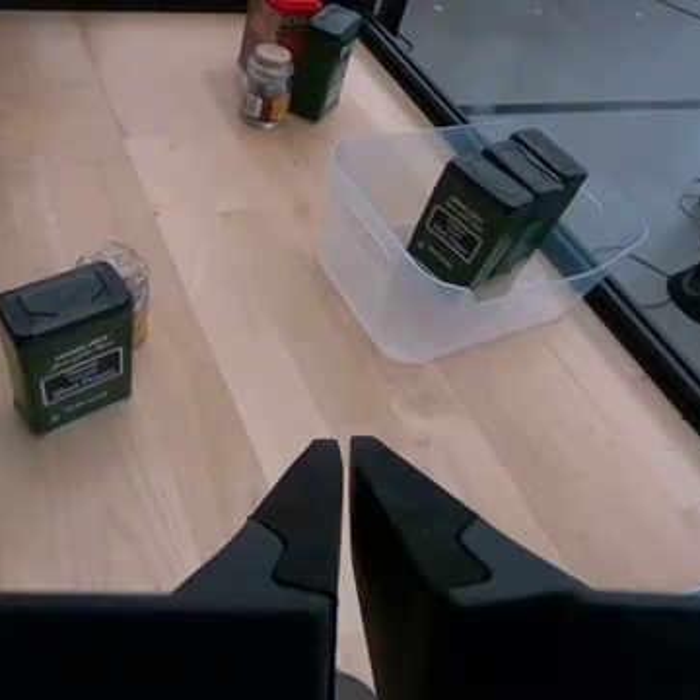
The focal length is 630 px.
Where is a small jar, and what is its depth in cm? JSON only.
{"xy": [267, 70], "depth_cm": 51.7}
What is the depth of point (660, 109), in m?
2.817
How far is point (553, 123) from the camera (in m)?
2.520
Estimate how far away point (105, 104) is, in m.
0.527
